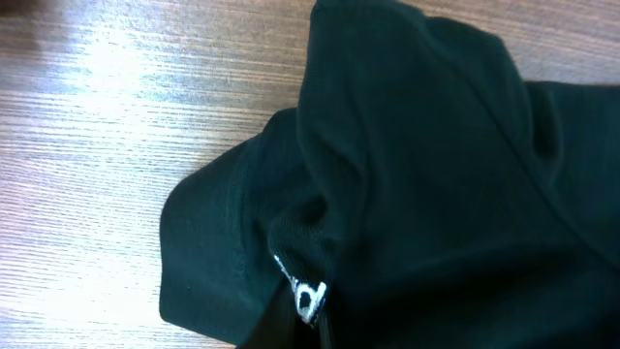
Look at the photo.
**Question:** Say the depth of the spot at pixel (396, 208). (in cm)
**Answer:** 19.2

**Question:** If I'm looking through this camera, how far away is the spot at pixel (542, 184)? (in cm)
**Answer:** 19.6

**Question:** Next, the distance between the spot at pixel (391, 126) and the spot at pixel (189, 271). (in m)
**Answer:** 0.146

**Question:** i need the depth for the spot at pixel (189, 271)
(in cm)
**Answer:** 18.3

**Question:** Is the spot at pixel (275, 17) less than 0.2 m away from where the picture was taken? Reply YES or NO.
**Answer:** YES

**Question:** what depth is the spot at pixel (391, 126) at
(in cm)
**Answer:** 18.6

